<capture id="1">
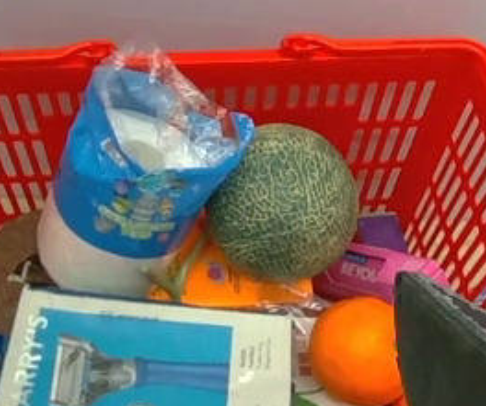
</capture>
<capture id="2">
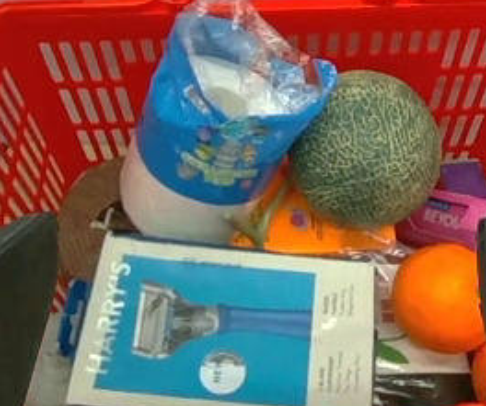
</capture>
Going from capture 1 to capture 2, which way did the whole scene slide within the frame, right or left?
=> right
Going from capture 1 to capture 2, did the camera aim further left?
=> yes
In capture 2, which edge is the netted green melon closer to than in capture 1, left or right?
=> right
